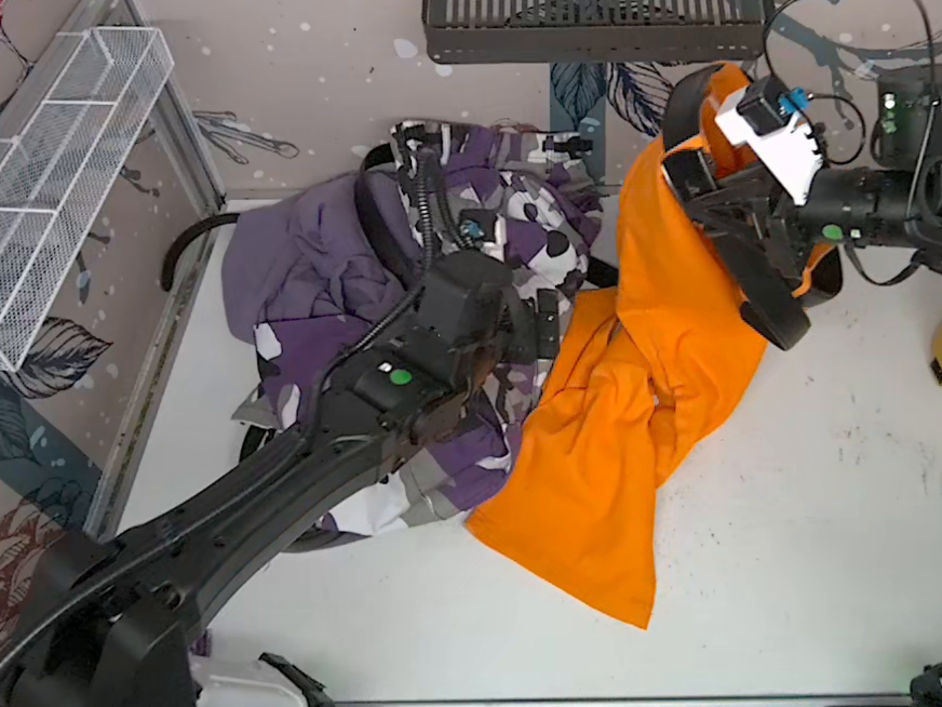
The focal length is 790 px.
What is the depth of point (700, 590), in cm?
84.6
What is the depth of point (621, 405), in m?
0.94
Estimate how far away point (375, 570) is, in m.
0.87
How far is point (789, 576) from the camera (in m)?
0.87
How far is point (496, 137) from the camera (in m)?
1.19
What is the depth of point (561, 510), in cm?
89.4
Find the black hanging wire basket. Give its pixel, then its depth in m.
(483, 4), 0.959 m
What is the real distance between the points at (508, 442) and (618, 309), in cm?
20.6
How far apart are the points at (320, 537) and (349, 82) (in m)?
0.62
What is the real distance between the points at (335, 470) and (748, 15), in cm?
72.4
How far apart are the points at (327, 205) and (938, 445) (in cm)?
83.4
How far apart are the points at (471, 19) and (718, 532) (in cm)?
66.2
